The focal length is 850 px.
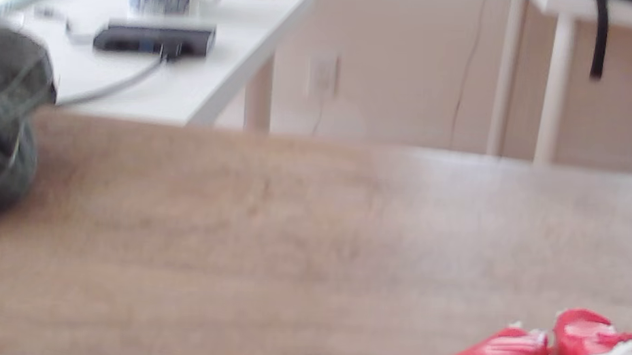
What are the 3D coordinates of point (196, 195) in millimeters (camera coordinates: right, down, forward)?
(-71, 11, 491)

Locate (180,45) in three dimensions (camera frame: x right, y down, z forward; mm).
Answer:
(-138, -129, 813)

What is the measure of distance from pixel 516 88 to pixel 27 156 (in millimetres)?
1668

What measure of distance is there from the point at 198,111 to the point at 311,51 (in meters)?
1.379

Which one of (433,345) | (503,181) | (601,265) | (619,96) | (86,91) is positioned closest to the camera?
(433,345)

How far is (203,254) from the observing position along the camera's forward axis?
1.420ft

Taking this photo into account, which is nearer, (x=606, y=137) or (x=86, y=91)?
(x=86, y=91)

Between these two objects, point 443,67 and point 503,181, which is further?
point 443,67

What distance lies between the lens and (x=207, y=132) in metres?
0.580

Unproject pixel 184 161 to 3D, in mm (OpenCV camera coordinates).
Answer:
(-86, -10, 532)

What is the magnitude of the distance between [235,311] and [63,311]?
0.279ft

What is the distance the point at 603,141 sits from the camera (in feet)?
6.710

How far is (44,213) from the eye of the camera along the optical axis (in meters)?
0.455

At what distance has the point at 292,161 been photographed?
1.793 ft

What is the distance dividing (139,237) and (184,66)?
0.376 meters

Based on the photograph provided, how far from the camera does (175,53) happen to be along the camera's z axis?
0.808 meters

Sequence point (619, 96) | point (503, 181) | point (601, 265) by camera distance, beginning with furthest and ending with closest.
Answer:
1. point (619, 96)
2. point (503, 181)
3. point (601, 265)

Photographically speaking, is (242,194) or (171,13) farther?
(171,13)

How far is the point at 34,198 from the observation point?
18.53 inches

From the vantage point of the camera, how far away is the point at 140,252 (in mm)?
429

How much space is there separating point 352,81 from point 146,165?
5.132ft

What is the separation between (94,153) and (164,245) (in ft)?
0.420

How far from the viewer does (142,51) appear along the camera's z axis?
81.7cm
